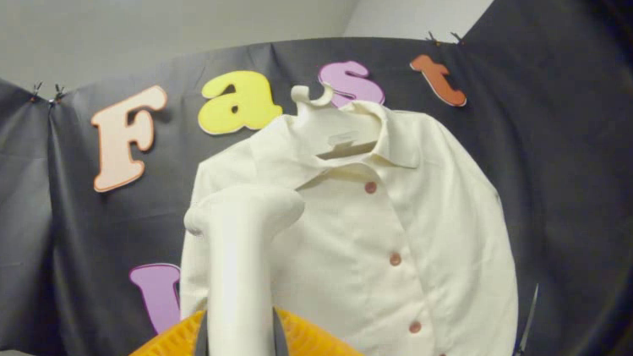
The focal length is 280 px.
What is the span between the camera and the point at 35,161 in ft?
1.627

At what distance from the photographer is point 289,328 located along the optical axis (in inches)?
4.42

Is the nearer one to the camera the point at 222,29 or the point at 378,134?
the point at 378,134

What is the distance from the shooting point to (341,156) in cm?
35.5

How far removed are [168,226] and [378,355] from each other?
542 millimetres

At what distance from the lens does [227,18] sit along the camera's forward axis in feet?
5.970

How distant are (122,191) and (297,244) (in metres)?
0.555

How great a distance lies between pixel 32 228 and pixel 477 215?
0.932m

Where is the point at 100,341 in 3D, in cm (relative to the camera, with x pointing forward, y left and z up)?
(41.3, 50.3, -47.8)

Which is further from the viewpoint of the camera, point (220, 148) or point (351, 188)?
point (220, 148)

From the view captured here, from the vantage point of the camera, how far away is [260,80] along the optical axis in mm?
799

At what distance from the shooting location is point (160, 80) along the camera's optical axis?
0.762m

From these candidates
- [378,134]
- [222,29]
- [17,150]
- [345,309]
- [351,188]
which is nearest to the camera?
[345,309]

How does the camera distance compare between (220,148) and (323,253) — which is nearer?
(323,253)

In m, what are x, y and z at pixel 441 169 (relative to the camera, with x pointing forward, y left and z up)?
(0.377, -0.185, 0.016)

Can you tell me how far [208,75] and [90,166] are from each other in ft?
1.622

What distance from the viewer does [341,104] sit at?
80.7 cm

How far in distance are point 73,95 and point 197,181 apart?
890mm

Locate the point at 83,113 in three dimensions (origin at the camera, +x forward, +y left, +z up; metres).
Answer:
(0.656, 0.749, 0.270)

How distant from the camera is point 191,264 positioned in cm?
25.1

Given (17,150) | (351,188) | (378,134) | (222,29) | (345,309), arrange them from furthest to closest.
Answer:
(222,29) > (17,150) > (378,134) > (351,188) > (345,309)

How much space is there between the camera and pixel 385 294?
0.890 feet

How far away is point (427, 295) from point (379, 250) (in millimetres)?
89
